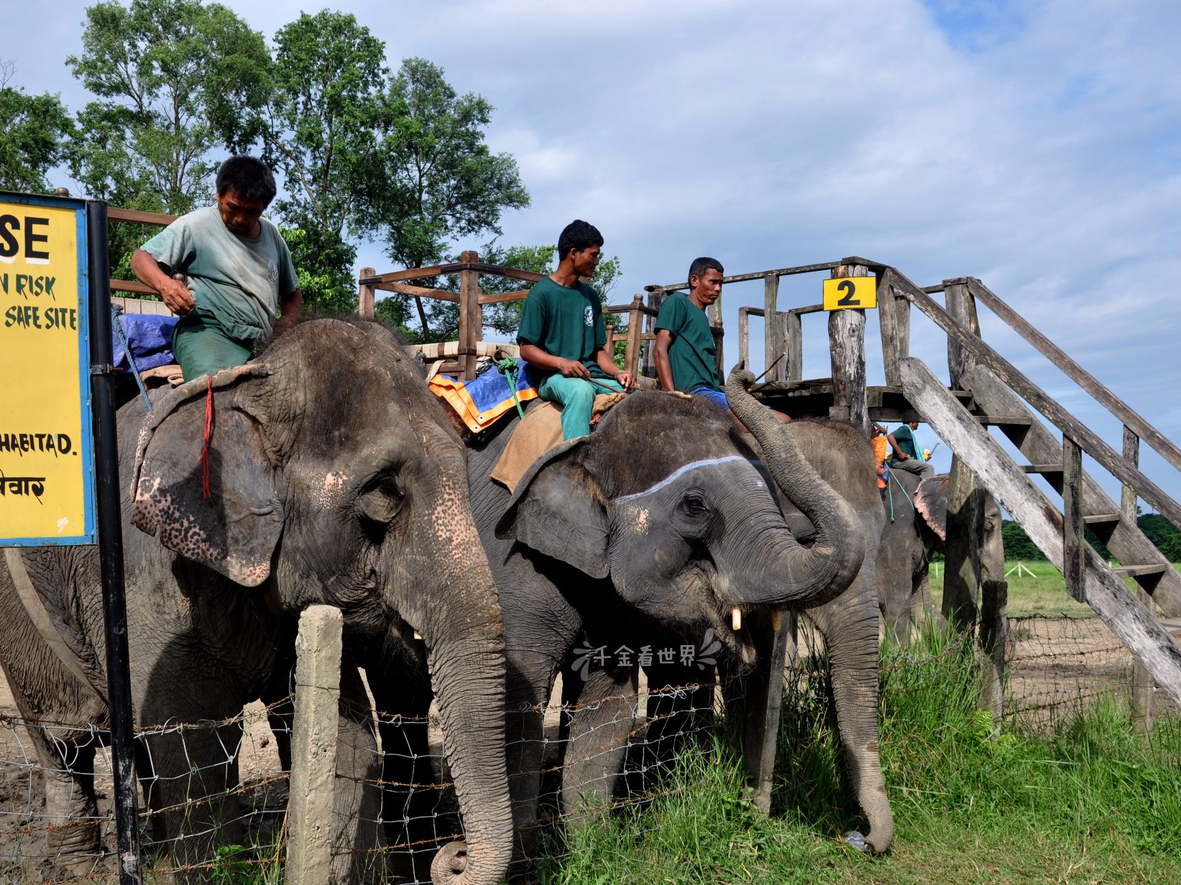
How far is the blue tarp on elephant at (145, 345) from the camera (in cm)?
531.2
